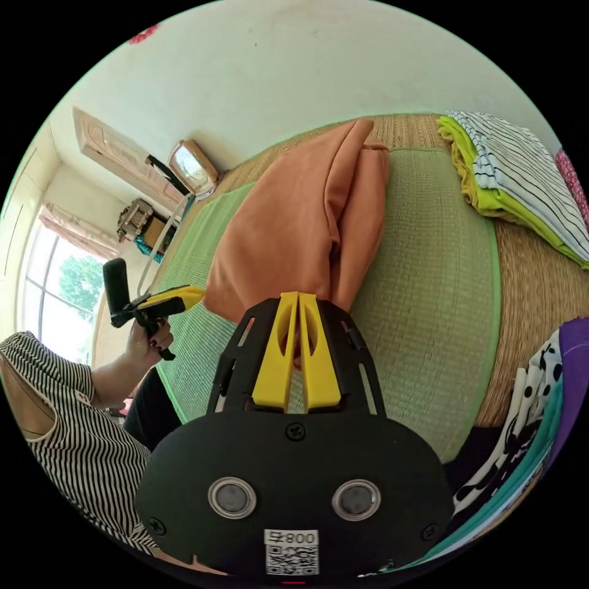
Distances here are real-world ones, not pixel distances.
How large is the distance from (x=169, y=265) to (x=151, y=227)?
67.08 inches

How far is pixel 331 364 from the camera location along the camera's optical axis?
72mm

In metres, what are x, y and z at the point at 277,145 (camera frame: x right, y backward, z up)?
(-0.085, -0.573, 0.657)

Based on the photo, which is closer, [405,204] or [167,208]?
[405,204]

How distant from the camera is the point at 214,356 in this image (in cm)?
31.2

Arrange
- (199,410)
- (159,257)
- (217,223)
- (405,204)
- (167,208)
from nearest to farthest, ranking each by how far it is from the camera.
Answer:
(405,204)
(199,410)
(217,223)
(167,208)
(159,257)

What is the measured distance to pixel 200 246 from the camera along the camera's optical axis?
0.591 metres

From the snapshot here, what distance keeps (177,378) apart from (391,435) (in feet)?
1.581

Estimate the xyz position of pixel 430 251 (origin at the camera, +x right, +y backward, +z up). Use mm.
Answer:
(170, -175, 58)

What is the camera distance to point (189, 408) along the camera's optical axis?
29.3 cm

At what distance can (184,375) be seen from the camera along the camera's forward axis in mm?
337

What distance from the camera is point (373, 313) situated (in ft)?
0.635

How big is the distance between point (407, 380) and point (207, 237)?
2.289 feet

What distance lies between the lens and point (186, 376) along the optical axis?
1.092 feet

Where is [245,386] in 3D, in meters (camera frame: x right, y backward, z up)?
(-0.021, -0.062, -0.036)

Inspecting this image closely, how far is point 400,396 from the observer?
0.478ft

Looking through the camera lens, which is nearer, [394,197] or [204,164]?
[394,197]

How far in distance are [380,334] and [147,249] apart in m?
2.812

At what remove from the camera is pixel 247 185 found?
0.551 m

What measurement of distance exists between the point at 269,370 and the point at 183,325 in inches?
19.04

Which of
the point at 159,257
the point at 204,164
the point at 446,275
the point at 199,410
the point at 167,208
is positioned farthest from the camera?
the point at 159,257

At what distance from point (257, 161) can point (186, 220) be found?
677 mm

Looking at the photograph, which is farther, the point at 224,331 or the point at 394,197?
the point at 224,331
